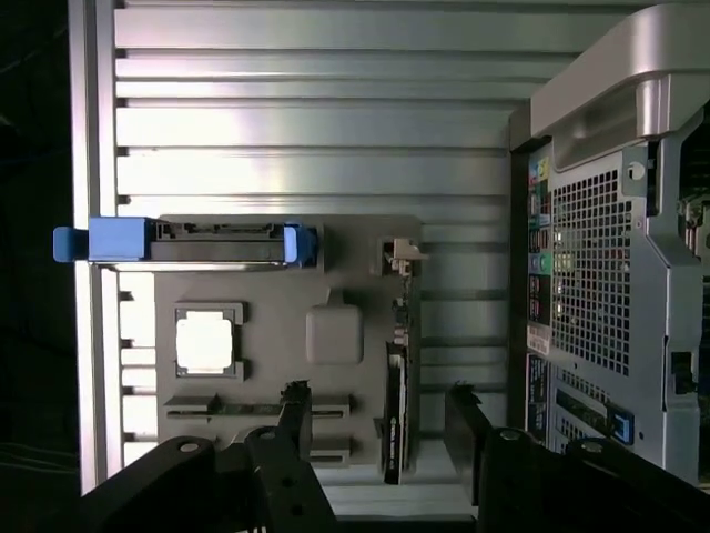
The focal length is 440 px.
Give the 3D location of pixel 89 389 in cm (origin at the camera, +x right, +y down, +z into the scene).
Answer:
(-22.3, 9.9, 36.4)

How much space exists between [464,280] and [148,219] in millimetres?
250

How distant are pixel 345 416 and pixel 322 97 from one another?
25.7cm

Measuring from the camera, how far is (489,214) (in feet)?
1.19

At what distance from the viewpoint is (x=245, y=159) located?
1.179ft

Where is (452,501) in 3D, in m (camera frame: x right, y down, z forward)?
(0.084, 0.197, 0.372)

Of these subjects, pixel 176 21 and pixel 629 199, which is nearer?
pixel 629 199

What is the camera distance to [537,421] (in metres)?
0.35

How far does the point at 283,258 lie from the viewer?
20.9cm

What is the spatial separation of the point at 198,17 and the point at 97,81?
10.0 cm

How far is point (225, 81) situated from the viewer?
357 millimetres

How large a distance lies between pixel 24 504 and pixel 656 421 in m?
1.62

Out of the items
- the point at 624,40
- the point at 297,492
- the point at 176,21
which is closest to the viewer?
the point at 297,492

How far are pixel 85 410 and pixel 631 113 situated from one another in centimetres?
44.3

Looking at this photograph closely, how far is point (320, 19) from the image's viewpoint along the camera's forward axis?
355 mm

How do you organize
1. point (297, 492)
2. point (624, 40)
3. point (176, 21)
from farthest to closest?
point (176, 21)
point (624, 40)
point (297, 492)

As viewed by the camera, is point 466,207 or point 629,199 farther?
point 466,207

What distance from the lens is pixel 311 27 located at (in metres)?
0.35

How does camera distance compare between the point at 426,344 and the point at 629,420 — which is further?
the point at 426,344

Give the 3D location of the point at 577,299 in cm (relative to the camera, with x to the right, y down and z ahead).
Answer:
(14.3, 1.7, 27.8)

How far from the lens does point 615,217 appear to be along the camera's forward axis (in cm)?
23.9

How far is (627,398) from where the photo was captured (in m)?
0.23

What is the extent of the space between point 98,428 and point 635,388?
0.40 m
